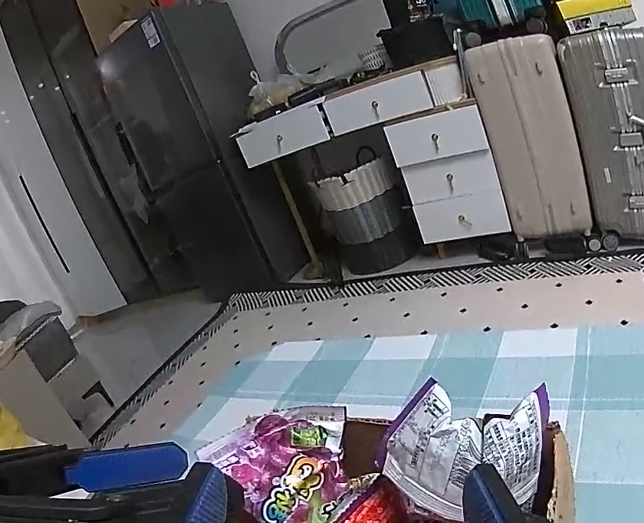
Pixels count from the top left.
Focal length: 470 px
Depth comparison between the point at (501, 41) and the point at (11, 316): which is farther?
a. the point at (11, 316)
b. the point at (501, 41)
a. the point at (11, 316)
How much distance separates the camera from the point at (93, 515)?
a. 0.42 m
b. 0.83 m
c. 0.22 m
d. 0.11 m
d. 0.11 m
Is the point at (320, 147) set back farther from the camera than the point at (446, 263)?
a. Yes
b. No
a. Yes
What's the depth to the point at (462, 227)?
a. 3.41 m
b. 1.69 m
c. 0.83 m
b. 1.69 m
